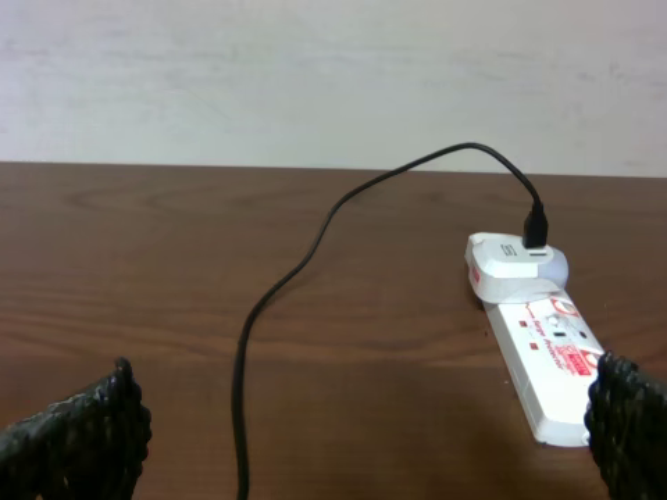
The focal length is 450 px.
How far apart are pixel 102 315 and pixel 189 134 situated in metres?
0.310

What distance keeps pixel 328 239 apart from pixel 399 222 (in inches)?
3.30

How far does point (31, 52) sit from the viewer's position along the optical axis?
55.9cm

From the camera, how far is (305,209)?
1.721 ft

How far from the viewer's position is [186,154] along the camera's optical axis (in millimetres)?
620

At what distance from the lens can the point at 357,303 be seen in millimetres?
378

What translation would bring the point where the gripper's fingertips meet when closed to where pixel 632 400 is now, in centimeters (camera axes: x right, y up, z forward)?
(4.7, 0.8, -1.9)

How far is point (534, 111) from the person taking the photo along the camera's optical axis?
56.2 centimetres

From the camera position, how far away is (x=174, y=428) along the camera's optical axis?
0.282m

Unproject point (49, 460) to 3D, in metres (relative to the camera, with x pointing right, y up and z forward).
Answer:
(-0.044, -0.033, 0.073)

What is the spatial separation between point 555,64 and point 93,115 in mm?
585

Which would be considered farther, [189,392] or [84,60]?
[84,60]

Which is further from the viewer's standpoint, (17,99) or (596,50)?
(17,99)

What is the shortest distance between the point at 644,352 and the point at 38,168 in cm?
72.7

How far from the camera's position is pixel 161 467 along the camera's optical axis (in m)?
0.260

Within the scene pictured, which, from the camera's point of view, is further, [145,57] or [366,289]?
[145,57]

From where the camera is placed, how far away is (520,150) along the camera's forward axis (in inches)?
23.24

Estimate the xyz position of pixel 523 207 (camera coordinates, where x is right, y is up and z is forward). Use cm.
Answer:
(22.4, 5.0, 51.8)

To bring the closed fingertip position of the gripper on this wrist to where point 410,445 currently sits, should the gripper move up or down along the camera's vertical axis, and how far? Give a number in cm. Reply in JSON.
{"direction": "down", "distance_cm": 8.2}

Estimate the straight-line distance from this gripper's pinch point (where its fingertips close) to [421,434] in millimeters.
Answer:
200

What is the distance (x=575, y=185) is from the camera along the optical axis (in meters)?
0.572

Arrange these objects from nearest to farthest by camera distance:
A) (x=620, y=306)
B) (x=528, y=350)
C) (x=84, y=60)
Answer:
(x=528, y=350) → (x=620, y=306) → (x=84, y=60)

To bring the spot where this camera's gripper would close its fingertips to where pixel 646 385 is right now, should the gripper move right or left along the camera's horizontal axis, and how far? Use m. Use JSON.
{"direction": "right", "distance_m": 0.049}

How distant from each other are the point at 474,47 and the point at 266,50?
0.249m

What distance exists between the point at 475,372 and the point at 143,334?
25.0 cm

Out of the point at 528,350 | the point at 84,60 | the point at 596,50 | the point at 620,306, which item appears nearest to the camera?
the point at 528,350

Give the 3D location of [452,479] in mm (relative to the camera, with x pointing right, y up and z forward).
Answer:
(66, -128, 247)
